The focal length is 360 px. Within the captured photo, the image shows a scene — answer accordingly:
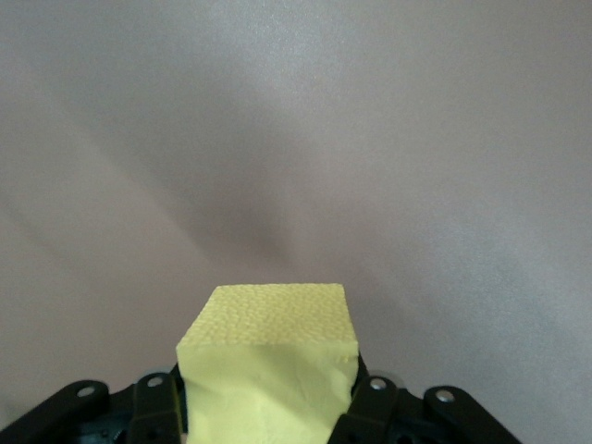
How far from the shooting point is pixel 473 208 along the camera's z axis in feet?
0.810

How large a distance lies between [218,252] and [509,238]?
21.3cm

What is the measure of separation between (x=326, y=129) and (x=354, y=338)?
0.540ft

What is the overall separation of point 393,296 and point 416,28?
18.4 cm

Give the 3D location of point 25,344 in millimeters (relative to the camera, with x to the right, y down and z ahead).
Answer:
(-256, 111, 332)

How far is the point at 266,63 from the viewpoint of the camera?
9.55 inches

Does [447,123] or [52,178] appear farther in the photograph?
[52,178]

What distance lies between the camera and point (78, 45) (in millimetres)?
257

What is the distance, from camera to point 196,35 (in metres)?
0.244

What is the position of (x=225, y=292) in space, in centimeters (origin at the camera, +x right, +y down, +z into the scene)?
(-3.3, 3.0, 15.9)

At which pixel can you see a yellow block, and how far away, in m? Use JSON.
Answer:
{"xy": [269, 365], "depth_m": 0.117}

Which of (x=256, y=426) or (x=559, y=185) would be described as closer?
(x=256, y=426)

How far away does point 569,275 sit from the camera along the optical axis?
24.9cm

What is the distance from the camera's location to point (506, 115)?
0.230 m

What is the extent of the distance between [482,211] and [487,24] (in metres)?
0.118

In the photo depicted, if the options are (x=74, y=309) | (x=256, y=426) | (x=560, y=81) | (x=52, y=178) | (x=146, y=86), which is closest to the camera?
(x=256, y=426)

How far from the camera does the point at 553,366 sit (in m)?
0.267

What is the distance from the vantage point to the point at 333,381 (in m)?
0.118
